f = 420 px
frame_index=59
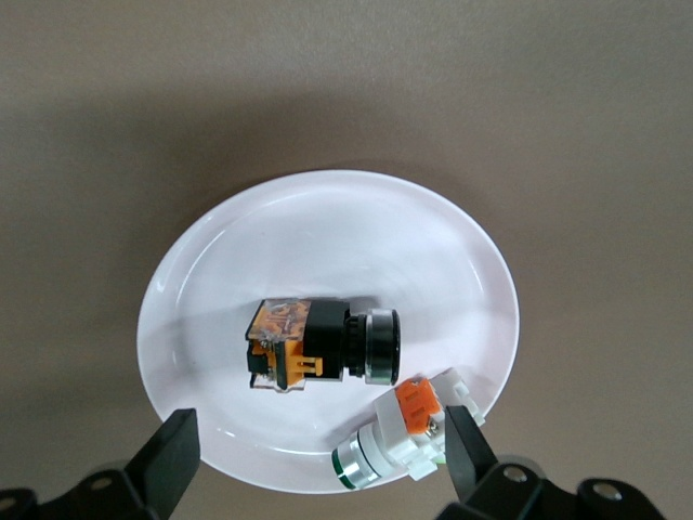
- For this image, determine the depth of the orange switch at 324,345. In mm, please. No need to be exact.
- 182 millimeters
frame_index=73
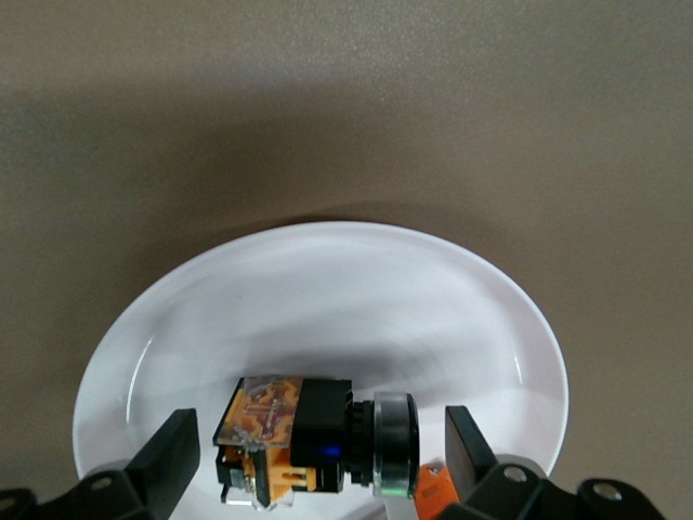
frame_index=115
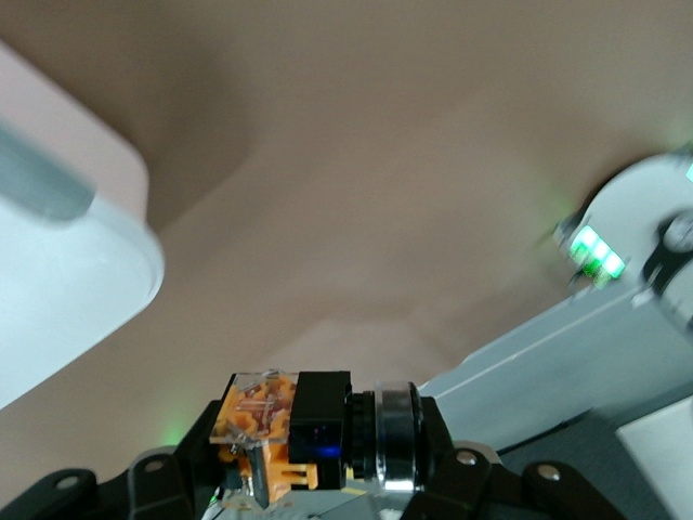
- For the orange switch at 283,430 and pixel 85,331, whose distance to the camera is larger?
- pixel 85,331
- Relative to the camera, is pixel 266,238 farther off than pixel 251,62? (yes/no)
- yes
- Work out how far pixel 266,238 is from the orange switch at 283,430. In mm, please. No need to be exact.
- 397 millimeters
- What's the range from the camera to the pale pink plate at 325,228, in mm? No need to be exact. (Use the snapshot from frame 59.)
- 197 millimeters
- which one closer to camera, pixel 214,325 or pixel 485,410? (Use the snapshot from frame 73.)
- pixel 214,325
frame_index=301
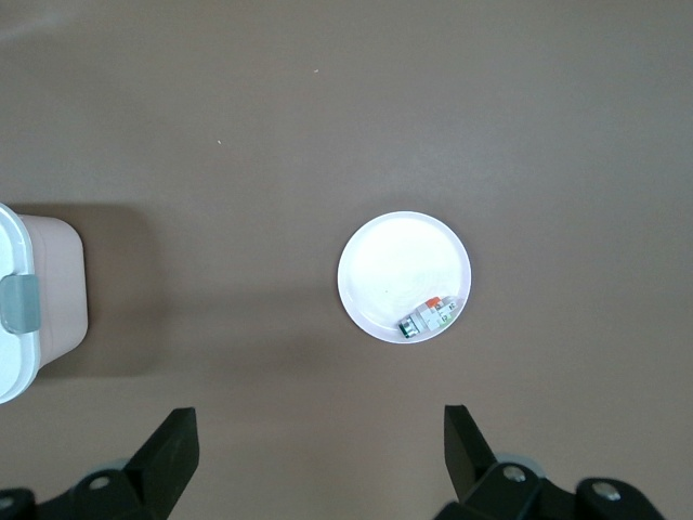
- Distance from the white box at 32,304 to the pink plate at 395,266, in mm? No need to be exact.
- 445 millimeters
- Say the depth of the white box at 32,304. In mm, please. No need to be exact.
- 470 millimeters
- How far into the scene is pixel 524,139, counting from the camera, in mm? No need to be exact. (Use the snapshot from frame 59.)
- 195 millimeters
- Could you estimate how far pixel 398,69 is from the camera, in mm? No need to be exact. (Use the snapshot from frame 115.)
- 397 millimeters
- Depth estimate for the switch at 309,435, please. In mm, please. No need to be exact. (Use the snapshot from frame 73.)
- 138 millimeters
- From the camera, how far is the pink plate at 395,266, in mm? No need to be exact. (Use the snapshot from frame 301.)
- 597 millimeters
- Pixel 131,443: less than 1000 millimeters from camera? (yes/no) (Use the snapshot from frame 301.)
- yes
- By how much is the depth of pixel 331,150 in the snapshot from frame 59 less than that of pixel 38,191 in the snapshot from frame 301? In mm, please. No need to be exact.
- 419 millimeters
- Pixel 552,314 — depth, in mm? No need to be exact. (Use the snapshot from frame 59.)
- 236 millimeters
